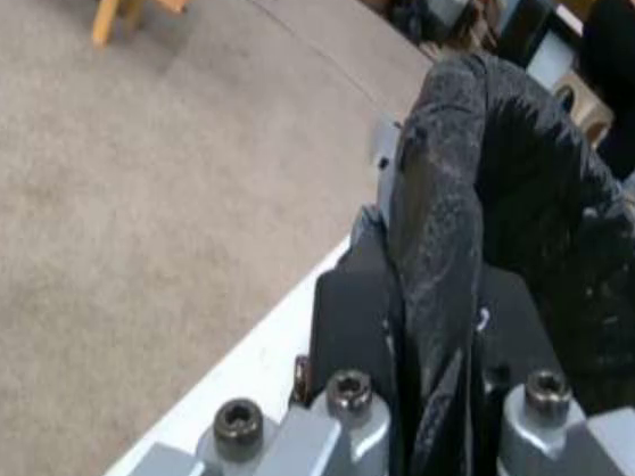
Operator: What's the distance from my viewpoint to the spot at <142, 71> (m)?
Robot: 1.283 m
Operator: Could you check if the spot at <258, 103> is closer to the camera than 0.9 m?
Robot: no
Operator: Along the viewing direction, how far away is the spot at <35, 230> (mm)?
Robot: 825 mm
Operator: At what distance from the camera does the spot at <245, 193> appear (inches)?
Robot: 46.7 in
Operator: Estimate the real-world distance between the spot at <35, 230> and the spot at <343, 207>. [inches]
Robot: 28.6 in
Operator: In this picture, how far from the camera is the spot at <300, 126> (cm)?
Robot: 154.5 cm
